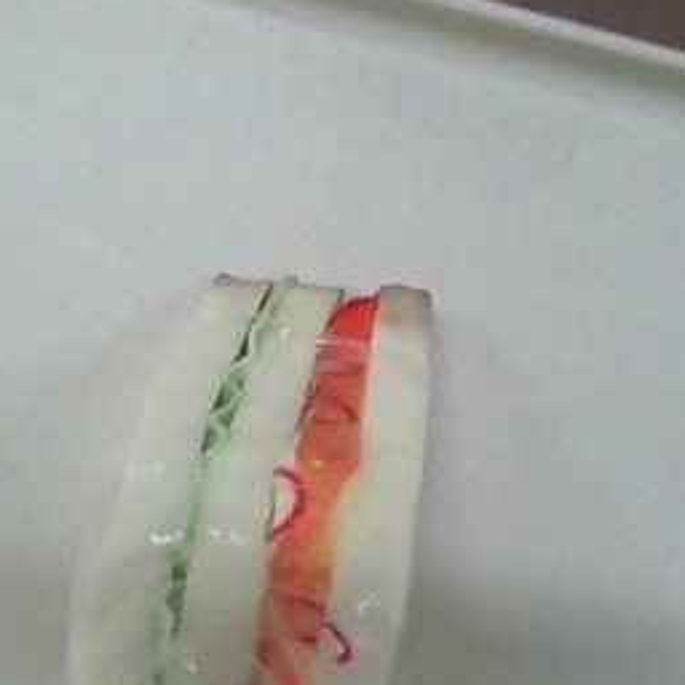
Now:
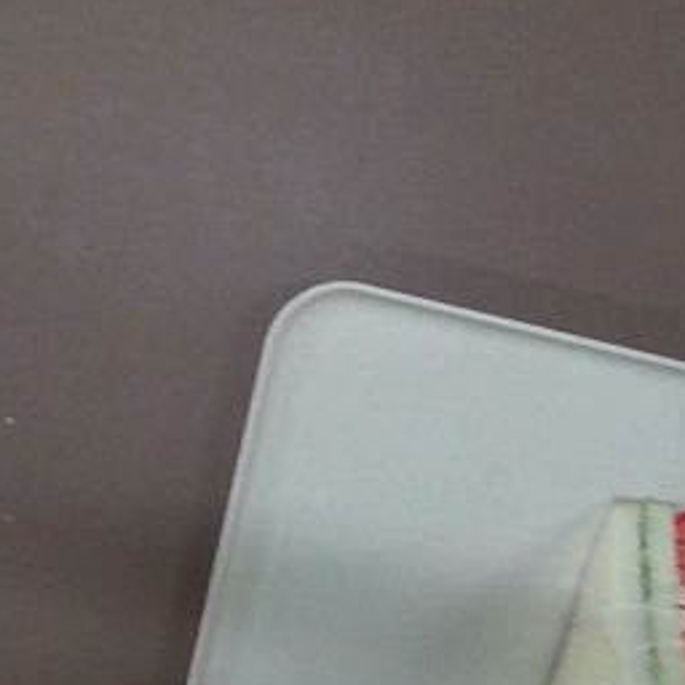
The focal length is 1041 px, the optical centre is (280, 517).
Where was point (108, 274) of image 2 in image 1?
out of view
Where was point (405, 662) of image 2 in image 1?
out of view
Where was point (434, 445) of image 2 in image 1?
out of view
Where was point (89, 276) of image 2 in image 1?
out of view
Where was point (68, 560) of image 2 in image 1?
out of view
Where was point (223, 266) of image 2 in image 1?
out of view
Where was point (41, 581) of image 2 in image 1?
out of view
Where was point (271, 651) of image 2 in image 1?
out of view
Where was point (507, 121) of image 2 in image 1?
out of view
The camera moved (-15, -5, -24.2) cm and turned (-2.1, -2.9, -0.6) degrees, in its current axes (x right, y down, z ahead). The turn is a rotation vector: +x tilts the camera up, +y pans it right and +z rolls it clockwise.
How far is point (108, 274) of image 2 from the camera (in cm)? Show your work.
Match in image 1: out of view, so can't triangulate
Depth by eye: about 44.7 cm
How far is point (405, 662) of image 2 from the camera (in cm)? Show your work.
Match in image 1: out of view, so can't triangulate
Depth by eye: about 47.2 cm
